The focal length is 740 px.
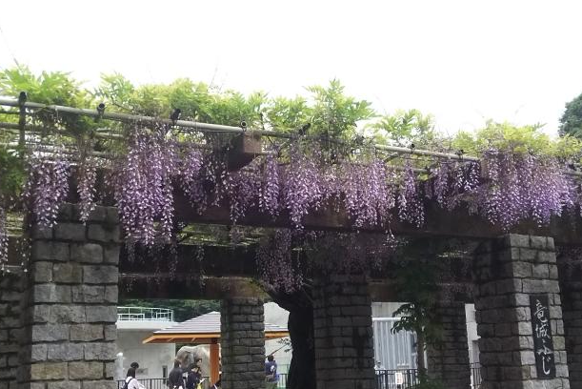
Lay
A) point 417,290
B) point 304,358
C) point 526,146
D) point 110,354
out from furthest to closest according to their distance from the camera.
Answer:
point 304,358 > point 417,290 > point 526,146 > point 110,354

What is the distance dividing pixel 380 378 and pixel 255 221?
20553mm

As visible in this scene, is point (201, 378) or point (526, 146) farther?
point (201, 378)

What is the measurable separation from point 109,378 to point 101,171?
4.37ft

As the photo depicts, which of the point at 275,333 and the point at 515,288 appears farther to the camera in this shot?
the point at 275,333

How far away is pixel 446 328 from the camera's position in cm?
1139

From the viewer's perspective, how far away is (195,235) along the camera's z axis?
284 inches

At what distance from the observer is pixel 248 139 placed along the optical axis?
480 cm

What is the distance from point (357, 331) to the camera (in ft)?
24.7

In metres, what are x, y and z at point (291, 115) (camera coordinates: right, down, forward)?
(0.01, -0.53, 5.02)

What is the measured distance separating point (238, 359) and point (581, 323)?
435cm

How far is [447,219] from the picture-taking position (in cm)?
609

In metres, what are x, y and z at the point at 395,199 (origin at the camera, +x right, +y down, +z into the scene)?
(0.83, 0.04, 5.87)

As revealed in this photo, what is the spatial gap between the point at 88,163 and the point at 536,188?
3.40 m

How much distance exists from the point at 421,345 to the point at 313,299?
1.27 m

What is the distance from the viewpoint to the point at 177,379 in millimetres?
20072

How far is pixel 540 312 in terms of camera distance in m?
6.15

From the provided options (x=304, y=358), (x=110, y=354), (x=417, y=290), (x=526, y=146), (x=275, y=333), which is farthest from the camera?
(x=275, y=333)

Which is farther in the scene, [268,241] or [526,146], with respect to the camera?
[268,241]

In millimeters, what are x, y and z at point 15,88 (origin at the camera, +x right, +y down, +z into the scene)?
(-1588, -613, 4238)

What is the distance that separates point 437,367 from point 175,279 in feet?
15.2

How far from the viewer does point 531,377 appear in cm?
593

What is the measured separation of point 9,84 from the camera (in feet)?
13.9
